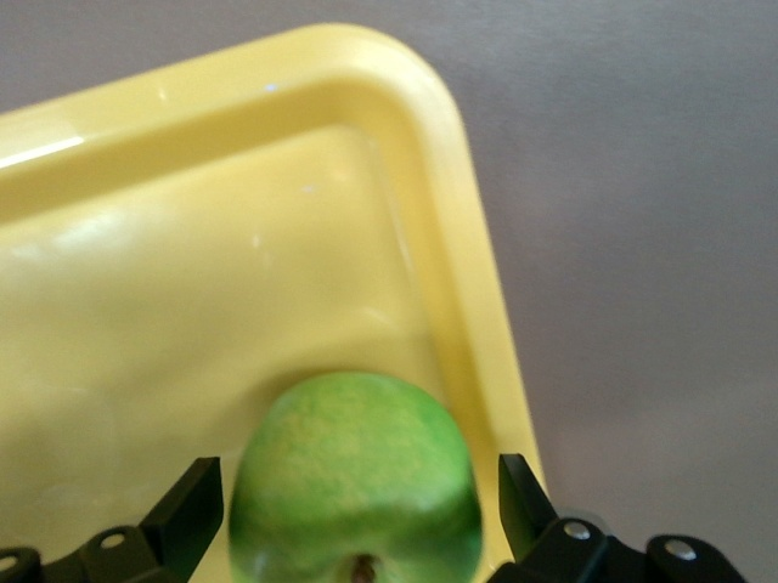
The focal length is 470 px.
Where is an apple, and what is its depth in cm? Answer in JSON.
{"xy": [355, 477], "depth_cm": 12.1}
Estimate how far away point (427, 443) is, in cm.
13.1
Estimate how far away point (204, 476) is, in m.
0.136
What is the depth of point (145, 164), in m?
0.144
